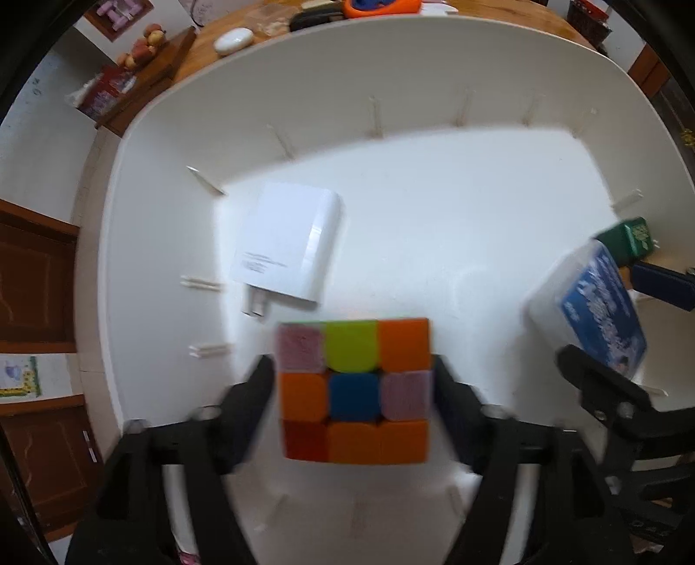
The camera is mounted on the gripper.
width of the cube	17 mm.
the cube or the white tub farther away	The white tub.
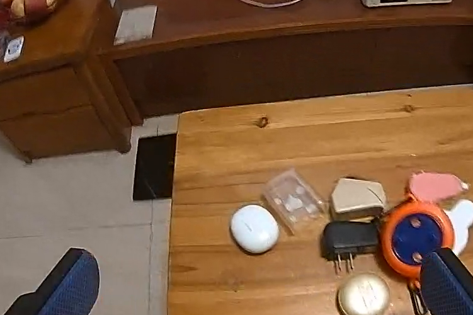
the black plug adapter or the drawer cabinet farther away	The drawer cabinet.
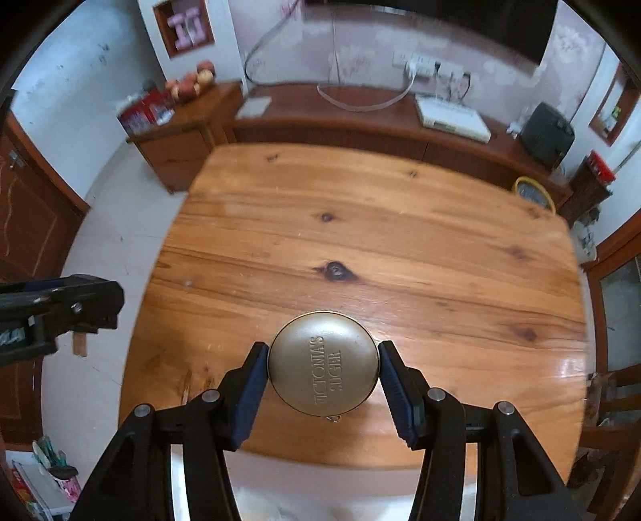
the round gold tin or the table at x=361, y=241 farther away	The table.
